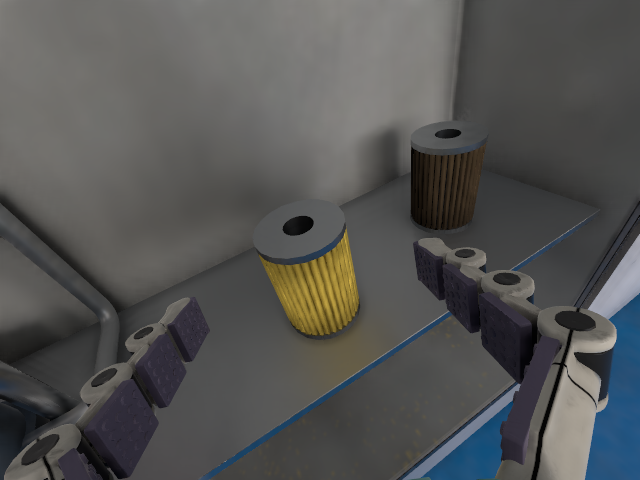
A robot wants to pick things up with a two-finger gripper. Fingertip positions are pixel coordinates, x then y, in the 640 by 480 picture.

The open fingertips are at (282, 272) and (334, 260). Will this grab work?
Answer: No

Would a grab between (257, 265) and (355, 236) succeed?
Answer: Yes

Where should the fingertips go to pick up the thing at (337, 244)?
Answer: [[253, 272], [360, 237]]

